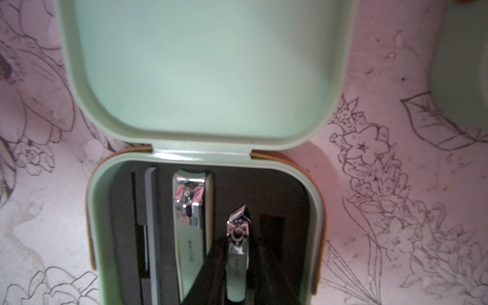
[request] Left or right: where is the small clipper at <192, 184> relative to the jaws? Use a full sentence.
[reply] To bring the tool in line with the small clipper at <192, 184>, nudge it left.
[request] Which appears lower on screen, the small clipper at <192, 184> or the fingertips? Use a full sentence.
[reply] In the picture, the fingertips appear lower than the small clipper at <192, 184>.
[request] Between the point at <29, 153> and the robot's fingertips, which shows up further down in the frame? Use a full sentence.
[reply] In the frame, the robot's fingertips appear further down.
